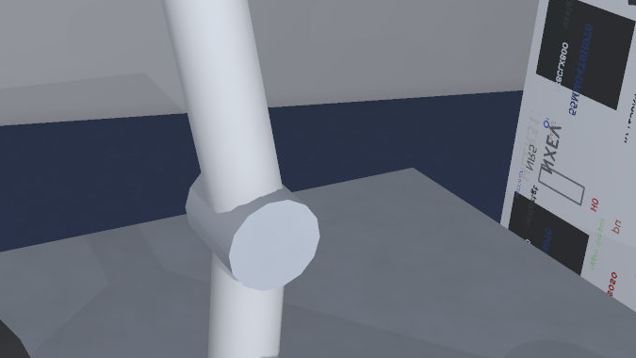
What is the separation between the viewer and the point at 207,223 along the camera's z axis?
593 mm

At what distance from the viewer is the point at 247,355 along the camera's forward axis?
2.045 ft

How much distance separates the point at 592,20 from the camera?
1.098 metres

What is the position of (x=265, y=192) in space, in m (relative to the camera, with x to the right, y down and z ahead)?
(-0.030, 0.008, 0.576)

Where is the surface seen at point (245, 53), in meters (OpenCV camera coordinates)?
(-0.039, -0.067, 0.534)

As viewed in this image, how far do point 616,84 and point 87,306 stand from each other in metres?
0.605

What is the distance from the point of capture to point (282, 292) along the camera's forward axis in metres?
0.624

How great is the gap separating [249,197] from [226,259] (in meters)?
0.038

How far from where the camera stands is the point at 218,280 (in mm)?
610

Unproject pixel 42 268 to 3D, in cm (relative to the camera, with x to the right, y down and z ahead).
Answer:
(-24.3, 7.9, 88.5)

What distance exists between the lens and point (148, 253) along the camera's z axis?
0.922 metres

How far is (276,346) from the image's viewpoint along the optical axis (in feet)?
2.086

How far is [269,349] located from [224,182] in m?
0.123

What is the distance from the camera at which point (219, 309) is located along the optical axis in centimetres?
61.7

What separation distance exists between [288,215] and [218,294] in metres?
0.075

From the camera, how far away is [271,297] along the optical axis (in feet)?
2.006
